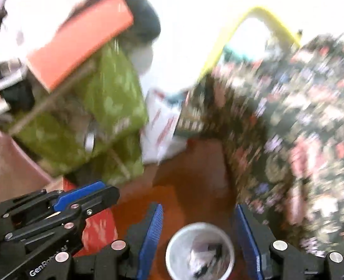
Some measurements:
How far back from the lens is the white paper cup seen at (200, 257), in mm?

Looks like 573 millimeters.

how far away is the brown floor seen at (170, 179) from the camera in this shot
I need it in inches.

I'd say 33.5 inches.

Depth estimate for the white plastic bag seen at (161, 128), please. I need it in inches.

Its depth is about 33.1 inches.

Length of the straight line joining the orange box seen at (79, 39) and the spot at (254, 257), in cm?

Looks like 46.0 centimeters.

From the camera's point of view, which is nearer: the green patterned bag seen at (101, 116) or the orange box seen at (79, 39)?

The orange box, by the look of it.

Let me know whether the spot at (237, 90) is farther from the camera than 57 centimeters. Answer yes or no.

No.

